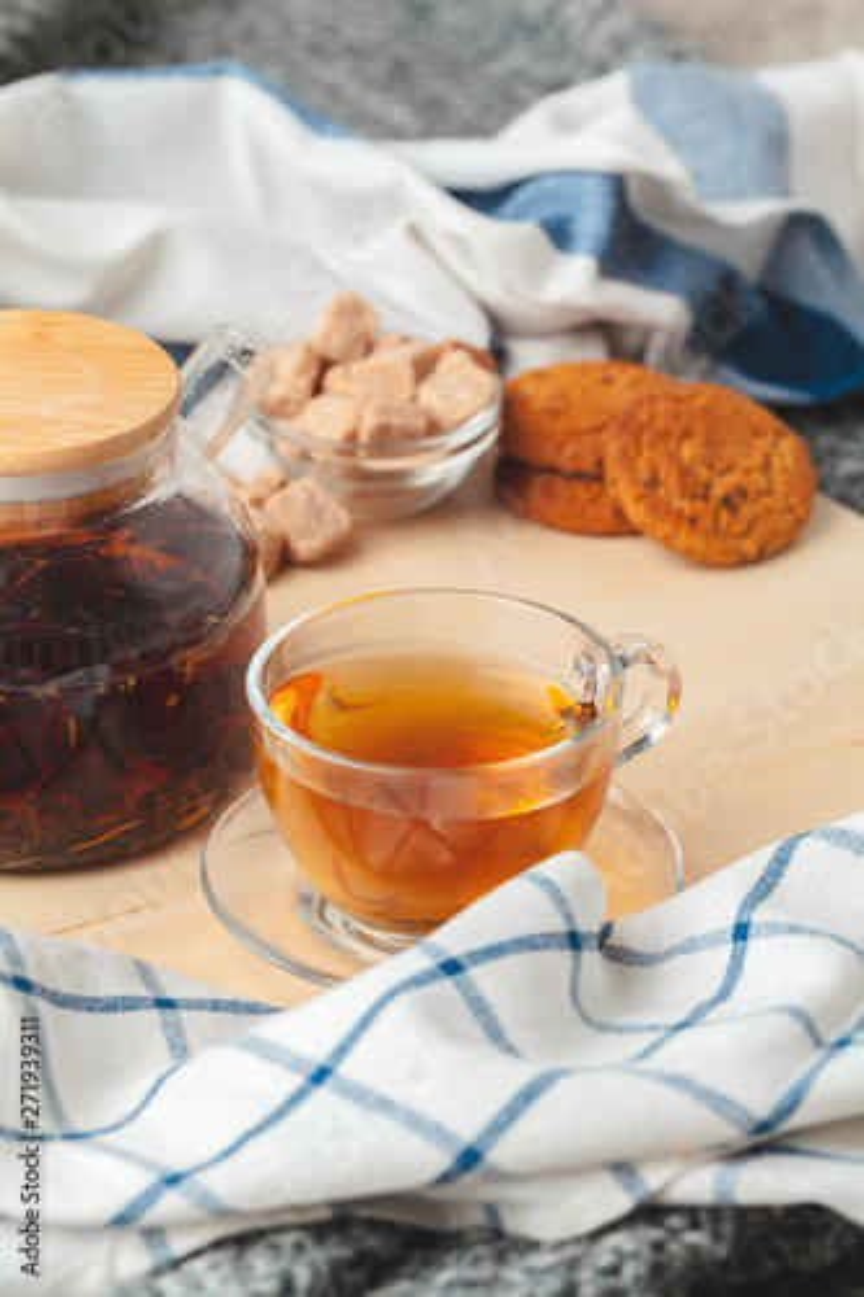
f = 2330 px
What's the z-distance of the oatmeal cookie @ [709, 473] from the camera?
The oatmeal cookie @ [709, 473] has a depth from the camera of 81.0 centimetres.
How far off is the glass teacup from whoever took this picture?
The z-distance from the camera to the glass teacup is 63.4 centimetres.
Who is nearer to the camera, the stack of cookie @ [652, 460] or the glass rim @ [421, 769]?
Between the stack of cookie @ [652, 460] and the glass rim @ [421, 769], the one that comes first in depth is the glass rim.
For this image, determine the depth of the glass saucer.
From the lens, the glass saucer is about 62.5 centimetres away.
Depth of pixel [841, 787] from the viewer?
The z-distance from the camera to pixel [841, 787] is 69.5 centimetres.
